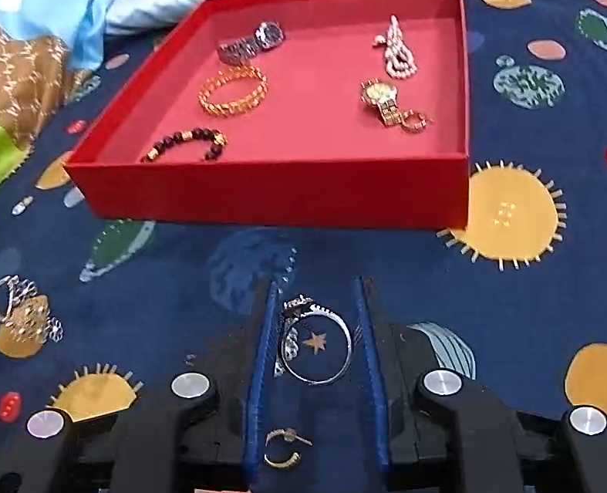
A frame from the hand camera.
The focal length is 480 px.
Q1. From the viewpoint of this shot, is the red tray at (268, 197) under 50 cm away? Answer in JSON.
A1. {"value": true}

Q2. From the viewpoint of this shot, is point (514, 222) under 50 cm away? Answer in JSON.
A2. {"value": true}

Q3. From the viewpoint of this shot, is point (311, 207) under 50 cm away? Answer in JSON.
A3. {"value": true}

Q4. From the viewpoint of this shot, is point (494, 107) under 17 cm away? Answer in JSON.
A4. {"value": false}

